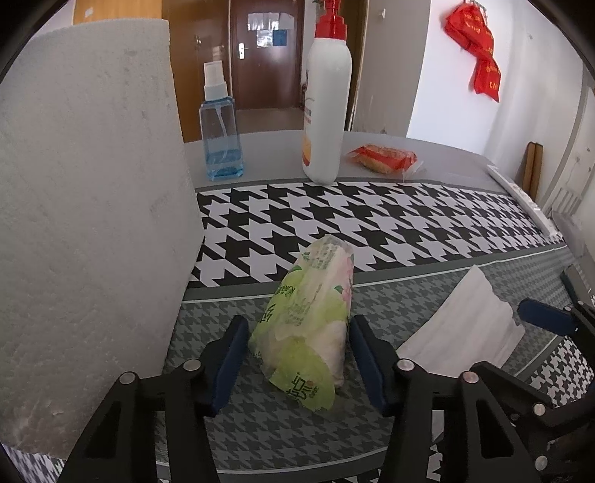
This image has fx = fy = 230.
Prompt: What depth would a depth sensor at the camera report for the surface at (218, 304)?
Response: ~135 mm

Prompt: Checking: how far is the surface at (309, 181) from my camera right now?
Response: ~234 mm

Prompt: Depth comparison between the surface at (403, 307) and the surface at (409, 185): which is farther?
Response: the surface at (409, 185)

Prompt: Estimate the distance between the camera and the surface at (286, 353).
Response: ~87 mm

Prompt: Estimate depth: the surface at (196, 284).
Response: ~144 mm

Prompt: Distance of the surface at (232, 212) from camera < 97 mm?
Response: no

